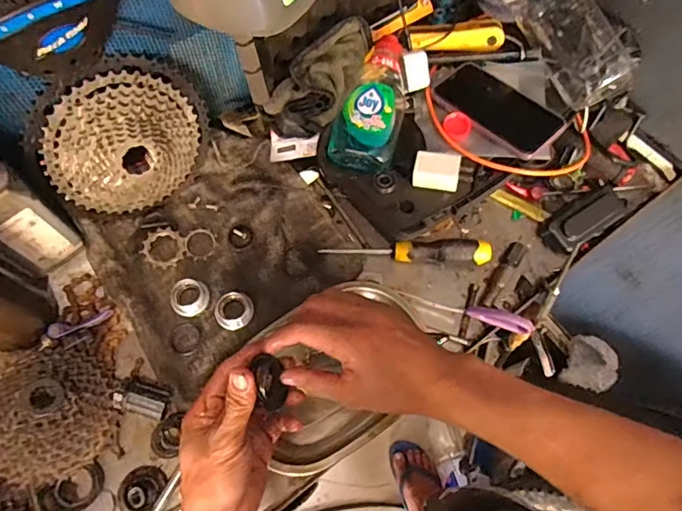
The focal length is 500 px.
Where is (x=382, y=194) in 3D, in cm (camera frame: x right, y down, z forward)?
(4.8, -7.0, 57.2)

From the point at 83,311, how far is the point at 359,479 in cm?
94.2

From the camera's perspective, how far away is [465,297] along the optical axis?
0.60 metres

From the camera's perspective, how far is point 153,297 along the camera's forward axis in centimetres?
58.4

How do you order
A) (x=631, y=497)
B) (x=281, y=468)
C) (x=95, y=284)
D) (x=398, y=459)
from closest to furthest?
(x=631, y=497) < (x=281, y=468) < (x=95, y=284) < (x=398, y=459)

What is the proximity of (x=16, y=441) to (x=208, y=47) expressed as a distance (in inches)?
17.79

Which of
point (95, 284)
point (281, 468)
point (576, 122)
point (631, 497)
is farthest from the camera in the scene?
point (576, 122)

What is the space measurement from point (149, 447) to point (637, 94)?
2.374ft

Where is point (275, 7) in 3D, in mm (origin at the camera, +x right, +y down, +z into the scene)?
(-24, -90, 181)

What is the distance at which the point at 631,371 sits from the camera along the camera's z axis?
0.99 m

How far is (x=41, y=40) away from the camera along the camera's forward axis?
0.39 meters

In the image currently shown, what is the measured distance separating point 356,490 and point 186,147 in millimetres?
1024

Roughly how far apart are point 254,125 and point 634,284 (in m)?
0.68

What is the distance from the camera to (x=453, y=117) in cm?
58.9

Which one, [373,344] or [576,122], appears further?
[576,122]

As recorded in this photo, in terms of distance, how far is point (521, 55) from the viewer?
62.6 centimetres

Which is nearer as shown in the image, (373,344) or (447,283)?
(373,344)

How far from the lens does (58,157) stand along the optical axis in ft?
1.66

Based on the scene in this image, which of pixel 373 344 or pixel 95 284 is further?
pixel 95 284

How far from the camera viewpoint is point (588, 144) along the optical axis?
63.2cm

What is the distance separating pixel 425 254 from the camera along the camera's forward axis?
0.60 m

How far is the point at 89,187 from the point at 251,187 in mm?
187

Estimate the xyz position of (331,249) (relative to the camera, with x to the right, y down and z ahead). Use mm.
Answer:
(-11, -7, 608)
